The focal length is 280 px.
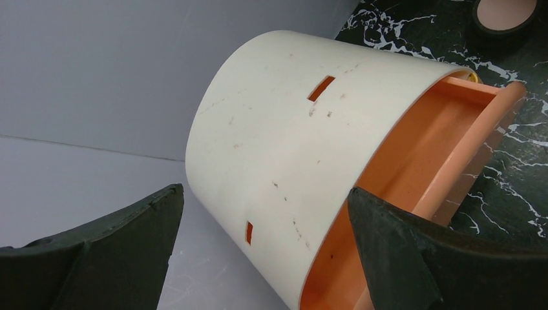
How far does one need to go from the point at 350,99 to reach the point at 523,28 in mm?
251

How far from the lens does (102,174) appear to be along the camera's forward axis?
322 millimetres

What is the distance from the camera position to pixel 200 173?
0.768ft

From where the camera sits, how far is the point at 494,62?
0.319 meters

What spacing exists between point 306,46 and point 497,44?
26.2cm

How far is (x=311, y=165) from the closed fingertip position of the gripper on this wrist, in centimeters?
3.4

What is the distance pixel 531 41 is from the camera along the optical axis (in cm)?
30.0

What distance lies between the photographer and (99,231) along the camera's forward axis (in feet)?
0.276

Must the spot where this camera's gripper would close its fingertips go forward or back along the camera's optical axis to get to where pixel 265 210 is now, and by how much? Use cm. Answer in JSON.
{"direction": "forward", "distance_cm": 3.3}

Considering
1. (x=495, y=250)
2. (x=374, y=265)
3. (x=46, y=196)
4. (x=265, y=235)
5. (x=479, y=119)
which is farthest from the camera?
(x=46, y=196)

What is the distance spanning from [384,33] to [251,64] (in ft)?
0.928

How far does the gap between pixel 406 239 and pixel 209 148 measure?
6.61 inches

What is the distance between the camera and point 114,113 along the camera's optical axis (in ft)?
1.118

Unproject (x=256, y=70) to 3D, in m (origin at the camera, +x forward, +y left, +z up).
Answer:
(0.215, 0.010, 0.067)

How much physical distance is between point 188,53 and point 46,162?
19.9cm

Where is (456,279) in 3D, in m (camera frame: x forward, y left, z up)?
(0.065, -0.044, -0.029)

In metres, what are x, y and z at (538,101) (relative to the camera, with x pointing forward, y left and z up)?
(0.290, -0.284, 0.060)

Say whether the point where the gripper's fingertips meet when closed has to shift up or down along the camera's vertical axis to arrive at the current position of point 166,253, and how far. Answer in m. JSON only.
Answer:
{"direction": "down", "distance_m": 0.026}

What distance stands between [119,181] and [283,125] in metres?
0.242

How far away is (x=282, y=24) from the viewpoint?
1.315 ft

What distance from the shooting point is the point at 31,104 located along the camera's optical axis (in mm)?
287

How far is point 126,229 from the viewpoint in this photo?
0.300 feet

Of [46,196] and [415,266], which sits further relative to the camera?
[46,196]

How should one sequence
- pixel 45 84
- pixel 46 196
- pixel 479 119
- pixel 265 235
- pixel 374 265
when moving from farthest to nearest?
1. pixel 45 84
2. pixel 46 196
3. pixel 265 235
4. pixel 479 119
5. pixel 374 265

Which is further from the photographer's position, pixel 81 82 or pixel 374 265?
pixel 81 82

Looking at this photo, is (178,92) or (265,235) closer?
(265,235)

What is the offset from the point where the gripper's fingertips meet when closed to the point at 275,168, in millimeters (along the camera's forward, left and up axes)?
(31, -7, 11)
